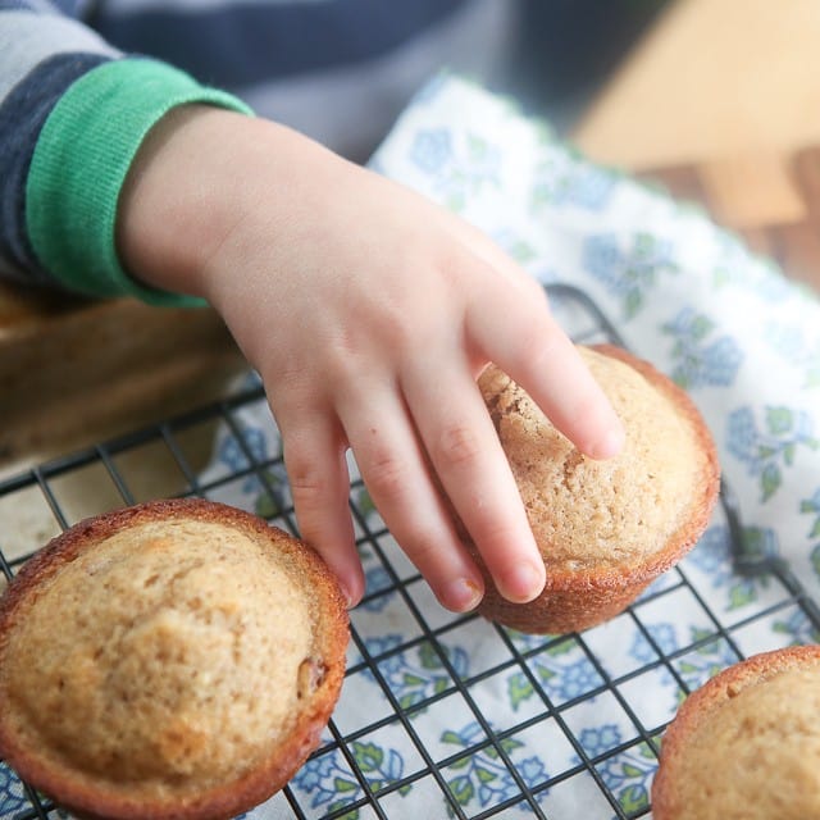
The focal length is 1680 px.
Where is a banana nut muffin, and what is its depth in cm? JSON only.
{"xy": [604, 496], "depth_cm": 35.6}
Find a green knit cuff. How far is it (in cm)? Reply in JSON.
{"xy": [100, 169], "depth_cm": 39.1}
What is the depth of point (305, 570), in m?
0.345
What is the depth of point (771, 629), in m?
0.394
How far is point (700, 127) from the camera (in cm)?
52.6
